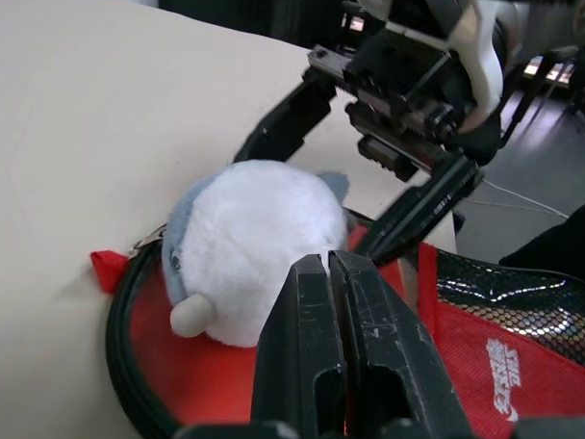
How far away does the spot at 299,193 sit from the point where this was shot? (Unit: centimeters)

About 14.7 centimeters

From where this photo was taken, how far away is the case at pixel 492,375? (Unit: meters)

About 0.177 meters

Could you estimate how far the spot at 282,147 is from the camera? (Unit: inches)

About 8.0 inches

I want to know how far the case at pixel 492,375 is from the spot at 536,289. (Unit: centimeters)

About 7.0 centimeters

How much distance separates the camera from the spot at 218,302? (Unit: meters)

About 0.144 meters

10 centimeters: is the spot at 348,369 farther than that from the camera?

No

